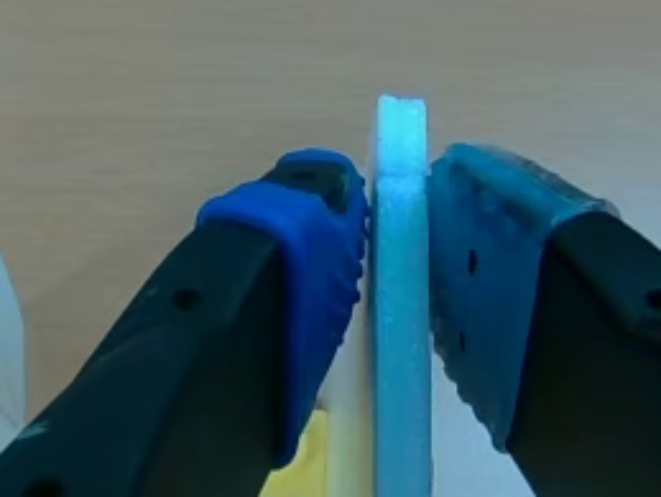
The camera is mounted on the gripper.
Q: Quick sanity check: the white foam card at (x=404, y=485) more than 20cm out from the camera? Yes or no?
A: No.
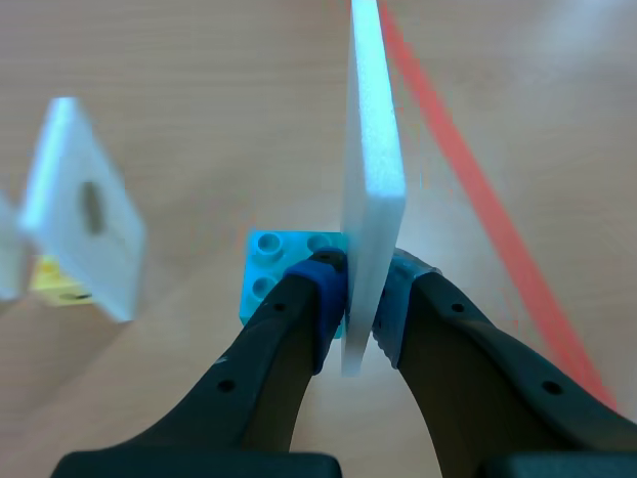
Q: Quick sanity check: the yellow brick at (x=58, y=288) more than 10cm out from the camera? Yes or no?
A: Yes.
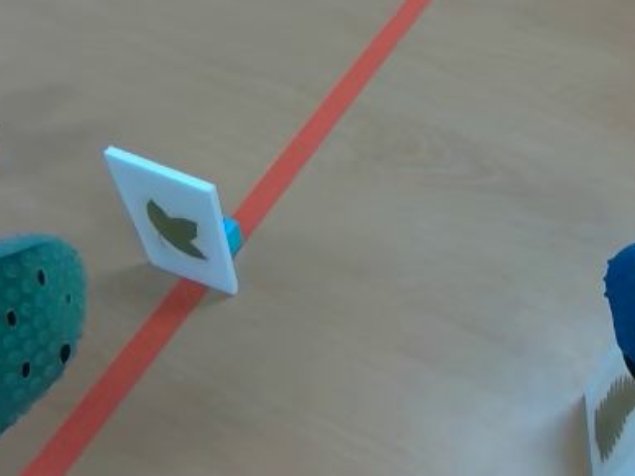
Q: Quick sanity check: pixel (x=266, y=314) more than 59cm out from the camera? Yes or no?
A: No.
